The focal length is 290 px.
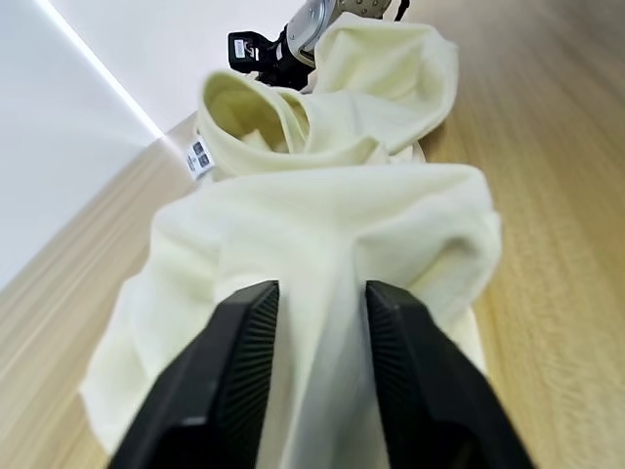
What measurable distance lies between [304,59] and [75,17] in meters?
0.781

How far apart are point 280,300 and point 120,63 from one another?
3.269 ft

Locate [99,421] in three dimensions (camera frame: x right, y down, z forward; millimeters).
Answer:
(-108, 84, 146)

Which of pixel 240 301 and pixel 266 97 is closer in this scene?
pixel 240 301

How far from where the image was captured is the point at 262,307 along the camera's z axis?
0.257ft

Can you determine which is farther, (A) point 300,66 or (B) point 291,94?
(A) point 300,66

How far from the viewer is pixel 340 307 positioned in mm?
92

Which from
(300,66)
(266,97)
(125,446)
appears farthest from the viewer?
(300,66)

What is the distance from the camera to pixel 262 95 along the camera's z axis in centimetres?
16.6

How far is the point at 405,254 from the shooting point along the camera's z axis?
0.104 m

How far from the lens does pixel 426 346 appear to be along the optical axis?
6.4 cm

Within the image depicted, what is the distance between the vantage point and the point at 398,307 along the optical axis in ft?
0.242

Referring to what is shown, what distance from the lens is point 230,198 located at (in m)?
0.139

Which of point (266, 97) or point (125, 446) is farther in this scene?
point (266, 97)

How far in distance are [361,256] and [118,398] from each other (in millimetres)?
140

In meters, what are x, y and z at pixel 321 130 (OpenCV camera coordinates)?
(0.003, -0.067, 0.160)

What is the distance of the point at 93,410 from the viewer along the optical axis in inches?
5.92

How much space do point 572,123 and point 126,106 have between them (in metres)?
0.999

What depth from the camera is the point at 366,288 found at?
9.4 cm

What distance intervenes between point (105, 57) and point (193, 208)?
940 mm

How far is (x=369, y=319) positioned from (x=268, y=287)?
3.2 cm

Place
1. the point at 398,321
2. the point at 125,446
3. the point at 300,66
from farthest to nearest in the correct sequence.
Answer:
the point at 300,66
the point at 398,321
the point at 125,446

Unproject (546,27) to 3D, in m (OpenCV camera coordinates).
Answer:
(0.207, -0.204, 0.262)
